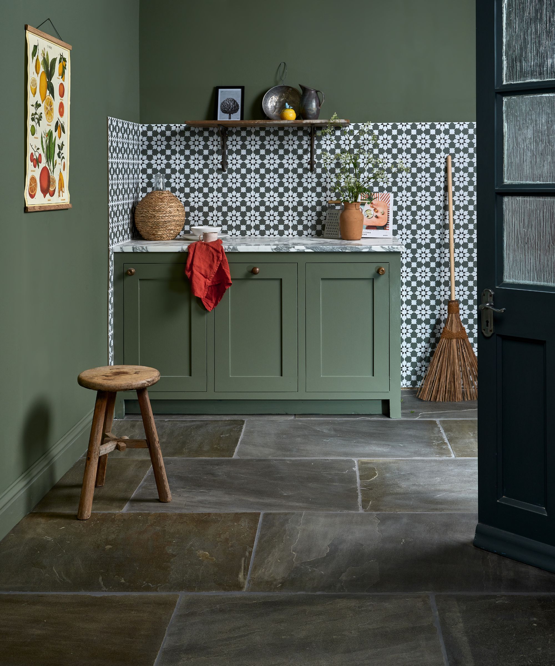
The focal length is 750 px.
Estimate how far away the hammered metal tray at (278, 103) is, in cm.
489.5
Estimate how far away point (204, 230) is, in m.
4.621
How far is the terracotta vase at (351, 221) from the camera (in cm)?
466.4
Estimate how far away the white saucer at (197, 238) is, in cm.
490.6
